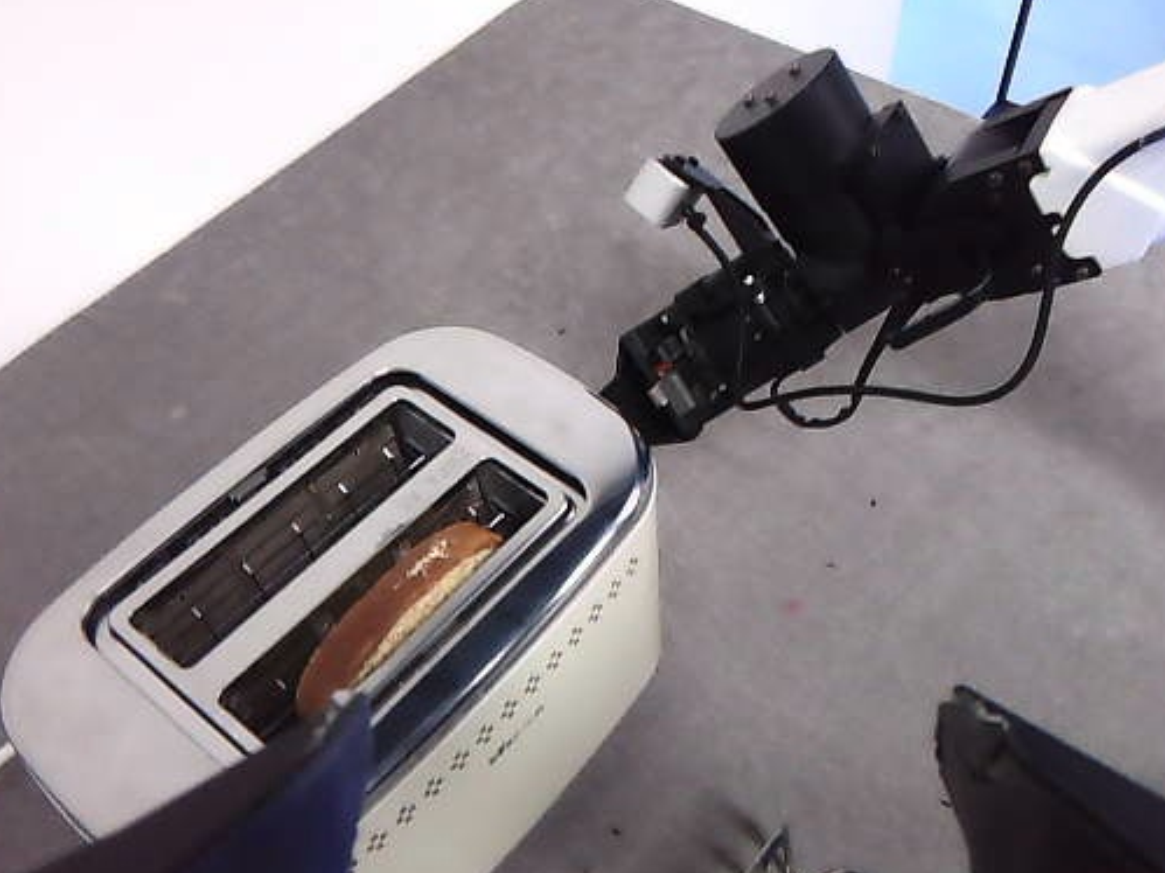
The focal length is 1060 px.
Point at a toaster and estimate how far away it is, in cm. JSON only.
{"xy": [155, 675], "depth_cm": 38.6}
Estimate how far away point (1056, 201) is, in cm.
46.0
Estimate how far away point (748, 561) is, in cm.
61.7
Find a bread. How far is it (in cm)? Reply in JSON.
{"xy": [444, 559], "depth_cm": 41.2}
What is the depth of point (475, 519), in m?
0.438
